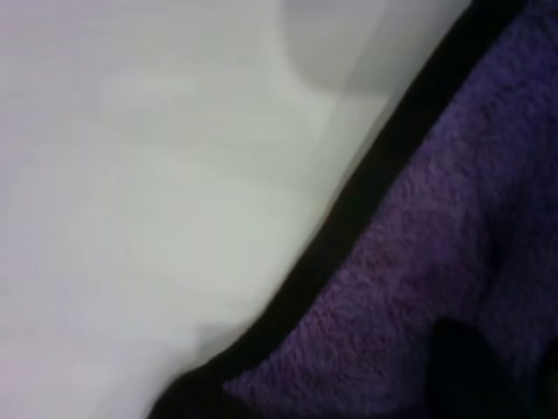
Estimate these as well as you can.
Relative to the camera, the spot at (452, 50) sits at a depth of 4.3 in.
The camera is separated from the spot at (438, 159) by 4.5 in.
Along the camera's viewing axis, the spot at (49, 201) is 4.9 in out.
In camera coordinates, the spot at (371, 238) has a depth of 4.7 in.
